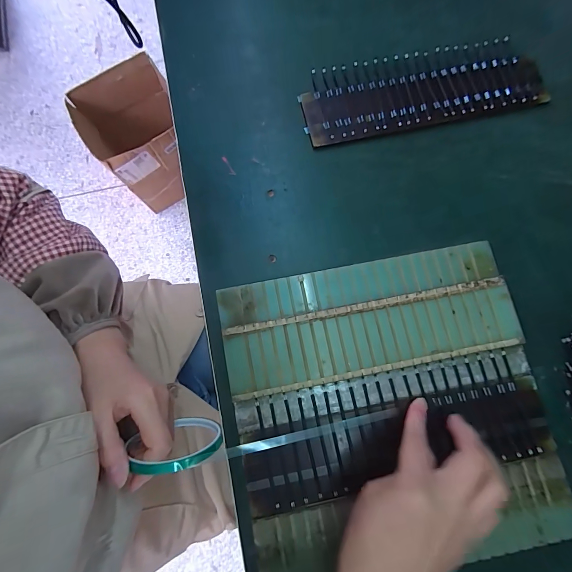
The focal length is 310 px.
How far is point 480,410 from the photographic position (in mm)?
276

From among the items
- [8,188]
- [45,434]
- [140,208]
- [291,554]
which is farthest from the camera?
[140,208]

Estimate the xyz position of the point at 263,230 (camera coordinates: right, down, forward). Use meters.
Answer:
(-0.022, -0.055, 0.310)

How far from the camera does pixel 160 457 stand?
244 millimetres

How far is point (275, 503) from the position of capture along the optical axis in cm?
25.9

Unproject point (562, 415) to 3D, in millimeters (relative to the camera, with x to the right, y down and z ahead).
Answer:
(245, 115, 277)

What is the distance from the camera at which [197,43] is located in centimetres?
35.8

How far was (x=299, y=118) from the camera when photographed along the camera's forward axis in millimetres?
333

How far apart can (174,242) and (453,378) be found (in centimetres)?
100.1

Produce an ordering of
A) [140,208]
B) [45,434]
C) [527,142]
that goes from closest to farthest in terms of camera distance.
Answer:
1. [45,434]
2. [527,142]
3. [140,208]

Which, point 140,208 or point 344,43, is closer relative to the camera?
point 344,43

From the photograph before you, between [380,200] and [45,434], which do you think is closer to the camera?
[45,434]

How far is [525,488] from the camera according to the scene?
26.4 centimetres

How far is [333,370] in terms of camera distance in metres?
0.277

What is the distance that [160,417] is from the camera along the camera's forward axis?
254 mm

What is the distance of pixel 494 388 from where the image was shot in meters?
0.279

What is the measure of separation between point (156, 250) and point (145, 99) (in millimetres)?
483

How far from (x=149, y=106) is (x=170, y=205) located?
31.8 cm

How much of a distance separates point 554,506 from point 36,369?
1.344 feet

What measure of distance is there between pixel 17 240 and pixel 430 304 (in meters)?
0.397

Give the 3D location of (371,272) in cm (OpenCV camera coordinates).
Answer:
(8.3, -1.3, 30.1)

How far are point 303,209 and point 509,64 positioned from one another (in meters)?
0.284

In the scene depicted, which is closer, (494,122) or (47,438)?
(47,438)
